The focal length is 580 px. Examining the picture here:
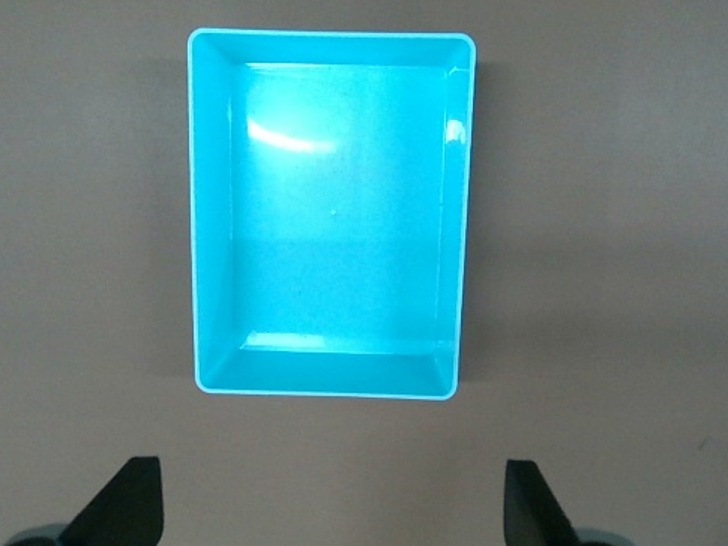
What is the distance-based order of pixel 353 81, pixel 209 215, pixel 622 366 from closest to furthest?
1. pixel 209 215
2. pixel 353 81
3. pixel 622 366

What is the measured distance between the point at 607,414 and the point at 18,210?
0.673 metres

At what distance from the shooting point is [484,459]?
0.652 m

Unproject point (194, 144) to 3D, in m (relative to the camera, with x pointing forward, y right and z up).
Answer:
(0.506, -0.147, 0.112)

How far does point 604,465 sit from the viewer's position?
0.650 m

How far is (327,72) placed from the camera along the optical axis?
0.586m

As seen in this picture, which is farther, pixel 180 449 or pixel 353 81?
pixel 180 449

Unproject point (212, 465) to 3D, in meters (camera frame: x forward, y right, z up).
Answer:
(0.658, -0.172, -0.219)

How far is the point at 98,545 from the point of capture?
4.64 inches

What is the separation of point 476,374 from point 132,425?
387 mm

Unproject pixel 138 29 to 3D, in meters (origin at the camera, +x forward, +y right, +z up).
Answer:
(0.582, -0.226, 0.245)

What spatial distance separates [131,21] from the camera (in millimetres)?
581

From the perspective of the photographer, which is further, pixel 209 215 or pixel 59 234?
pixel 59 234

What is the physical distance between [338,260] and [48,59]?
0.358 m

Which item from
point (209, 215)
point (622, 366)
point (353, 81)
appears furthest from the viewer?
point (622, 366)

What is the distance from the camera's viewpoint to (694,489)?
0.654 metres

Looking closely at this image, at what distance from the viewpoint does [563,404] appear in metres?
0.639

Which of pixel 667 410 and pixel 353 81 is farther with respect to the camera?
pixel 667 410

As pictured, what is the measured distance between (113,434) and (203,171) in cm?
33.0

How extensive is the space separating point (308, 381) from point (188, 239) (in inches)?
7.91

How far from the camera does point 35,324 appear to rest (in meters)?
0.634

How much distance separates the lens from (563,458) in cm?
65.0

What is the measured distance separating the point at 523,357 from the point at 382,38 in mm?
360
